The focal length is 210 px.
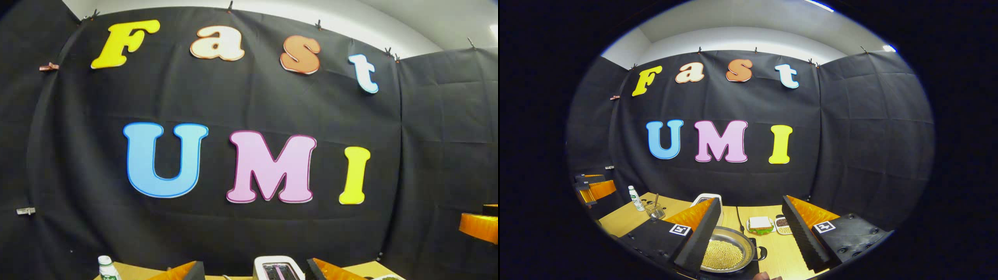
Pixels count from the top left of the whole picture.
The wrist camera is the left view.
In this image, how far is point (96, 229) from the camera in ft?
2.058

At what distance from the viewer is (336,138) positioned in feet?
2.954

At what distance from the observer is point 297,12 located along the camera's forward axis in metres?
1.053

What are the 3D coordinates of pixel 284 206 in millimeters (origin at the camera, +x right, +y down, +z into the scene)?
(145, 303, 806)

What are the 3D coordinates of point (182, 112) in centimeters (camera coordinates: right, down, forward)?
(-26.3, -12.8, 80.4)

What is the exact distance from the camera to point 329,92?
950 millimetres

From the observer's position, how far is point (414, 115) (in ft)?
3.035

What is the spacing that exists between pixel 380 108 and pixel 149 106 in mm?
1136

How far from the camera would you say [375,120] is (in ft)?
3.173

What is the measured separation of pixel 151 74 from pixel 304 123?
0.710m

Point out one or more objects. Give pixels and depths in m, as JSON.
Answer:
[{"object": "small bottle", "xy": [111, 276], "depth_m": 0.345}]

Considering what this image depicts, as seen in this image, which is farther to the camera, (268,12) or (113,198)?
(268,12)

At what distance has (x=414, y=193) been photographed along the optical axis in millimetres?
819

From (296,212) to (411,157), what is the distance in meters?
0.746

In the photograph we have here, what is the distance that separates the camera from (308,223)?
0.801m

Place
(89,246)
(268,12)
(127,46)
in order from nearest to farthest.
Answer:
(89,246) < (127,46) < (268,12)

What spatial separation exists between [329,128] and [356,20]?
106.5cm
